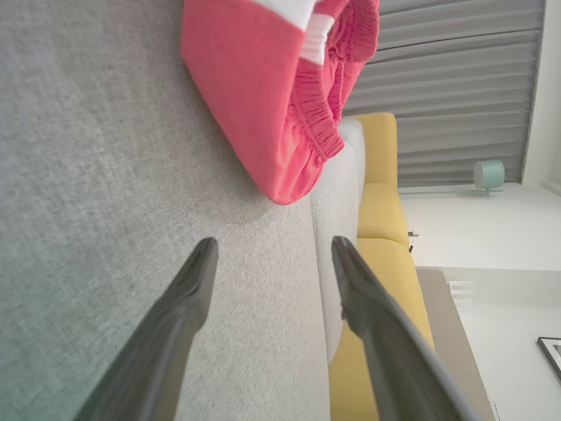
Out of pixel (x=395, y=235) and the garment @ (x=273, y=100), closest to the camera is the garment @ (x=273, y=100).
Out of pixel (x=138, y=201) and pixel (x=397, y=209), closest to the camera is pixel (x=138, y=201).
Out of pixel (x=457, y=214) and pixel (x=396, y=114), closest to the camera is pixel (x=457, y=214).
Out of pixel (x=238, y=203) and pixel (x=115, y=20), closest to the camera is pixel (x=115, y=20).
The real-world distance between pixel (x=138, y=201) and pixel (x=457, y=214) is approximately 119 in.
The Euclidean distance from pixel (x=395, y=235) to the garment @ (x=273, y=100) measures 71 in.
A string stretched from pixel (x=397, y=209) to pixel (x=396, y=114) would measure 67 in.
A straight line from pixel (x=238, y=203) to pixel (x=115, y=20) would be 4 in long.
